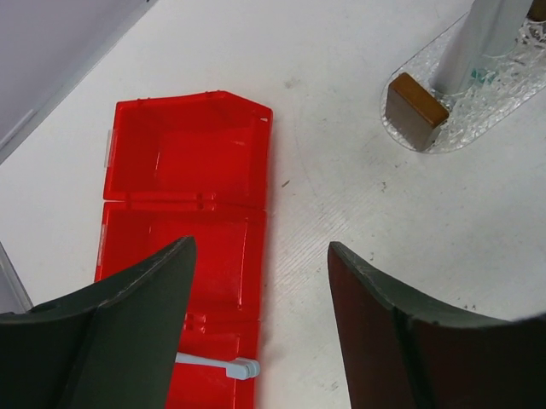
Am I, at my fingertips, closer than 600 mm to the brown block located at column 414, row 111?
yes
